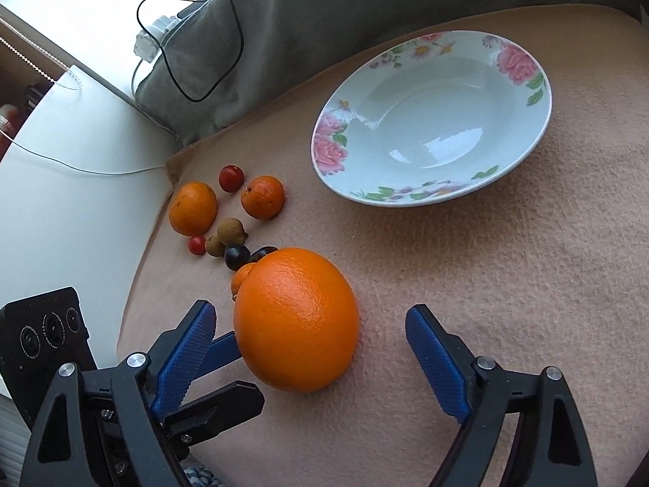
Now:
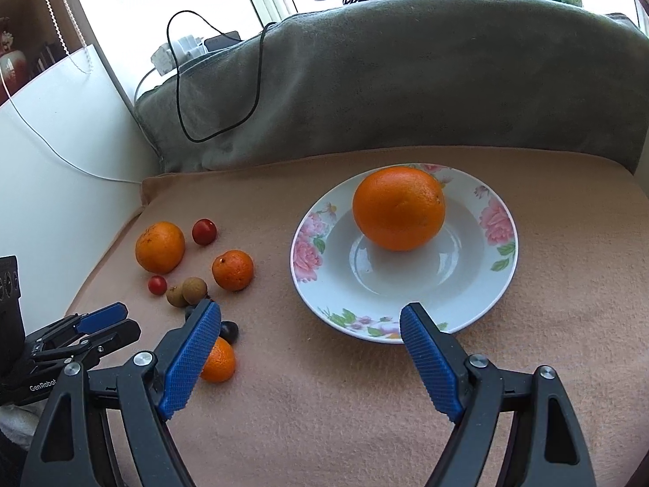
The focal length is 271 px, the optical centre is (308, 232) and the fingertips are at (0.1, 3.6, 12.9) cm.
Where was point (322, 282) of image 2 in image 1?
[350, 170]
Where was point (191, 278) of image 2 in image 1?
[224, 220]
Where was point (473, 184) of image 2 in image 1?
[479, 37]
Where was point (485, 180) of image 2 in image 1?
[489, 31]
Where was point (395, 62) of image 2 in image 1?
out of view
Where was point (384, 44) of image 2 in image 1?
out of view
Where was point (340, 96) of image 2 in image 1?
[319, 4]
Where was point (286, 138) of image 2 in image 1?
[284, 64]
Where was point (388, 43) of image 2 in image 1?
out of view
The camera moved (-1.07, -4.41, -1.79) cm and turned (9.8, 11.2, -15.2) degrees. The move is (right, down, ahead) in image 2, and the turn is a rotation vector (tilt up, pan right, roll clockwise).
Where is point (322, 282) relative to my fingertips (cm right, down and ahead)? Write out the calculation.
Same point in image 1: (350, 170)
Lens distortion: small
With the camera's turn undone = (350, 170) rotated by (-9.8, -11.2, 15.2) degrees = (305, 223)
Shift in y = 223 − 282 = -59 px
Pixels from centre = 223 − 232 = -9 px
Depth = (focal length × move down − pixels from centre × move ahead) ÷ shift = (271 × (-4.41) − (-9) × (-1.79)) ÷ (-59) = (-1195.11 − 16.11) ÷ (-59) = -1211.22 ÷ (-59) = 20.5 cm
Right of the camera = (x − centre x) × depth ÷ focal length = (322 − 308) × 20.5 ÷ 271 = 1.1 cm
Down from the camera = (y − centre y) × depth ÷ focal length = (282 − 232) × 20.5 ÷ 271 = 3.8 cm
Offset = (right, down, depth) − fingertips = (1.1, 3.8, 20.5) − (0.1, 3.6, 12.9) = (1.0, 0.2, 7.6) cm
Between the fingers? no
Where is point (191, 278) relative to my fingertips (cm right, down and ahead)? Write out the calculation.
Same point in image 1: (224, 220)
Lens distortion: too large to triangulate
Depth ≈ 25.0 cm
Right of the camera ≈ -11.6 cm
Down from the camera ≈ 4.5 cm
Offset = (right, down, depth) − fingertips = (-11.6, 4.5, 25.0) − (0.1, 3.6, 12.9) = (-11.7, 0.9, 12.1) cm
Between the fingers? no
